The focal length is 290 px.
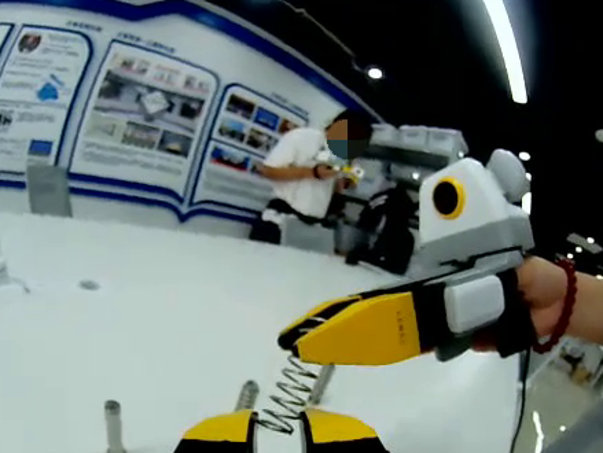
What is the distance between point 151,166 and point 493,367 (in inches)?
90.68

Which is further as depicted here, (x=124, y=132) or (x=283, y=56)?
(x=283, y=56)

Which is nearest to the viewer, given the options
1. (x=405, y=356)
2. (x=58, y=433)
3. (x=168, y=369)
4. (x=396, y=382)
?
(x=405, y=356)

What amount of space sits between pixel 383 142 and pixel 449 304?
9.035ft

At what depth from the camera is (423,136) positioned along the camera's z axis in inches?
94.19

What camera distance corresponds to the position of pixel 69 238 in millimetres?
570

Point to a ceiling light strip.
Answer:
(496, 10)

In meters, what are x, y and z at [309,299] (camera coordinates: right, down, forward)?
(0.022, 0.179, 0.699)

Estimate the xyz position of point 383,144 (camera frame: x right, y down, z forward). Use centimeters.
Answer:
(78.5, -79.2, 263.1)

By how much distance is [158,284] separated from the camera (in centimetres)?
49.6

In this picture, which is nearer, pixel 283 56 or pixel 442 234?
pixel 442 234

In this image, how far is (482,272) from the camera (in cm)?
11.8

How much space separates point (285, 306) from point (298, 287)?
188mm

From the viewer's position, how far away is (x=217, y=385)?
0.900 ft

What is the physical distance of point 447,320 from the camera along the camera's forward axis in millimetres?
109

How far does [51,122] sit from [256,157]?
5.838 ft

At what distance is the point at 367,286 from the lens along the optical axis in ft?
3.638

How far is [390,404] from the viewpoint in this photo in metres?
0.328
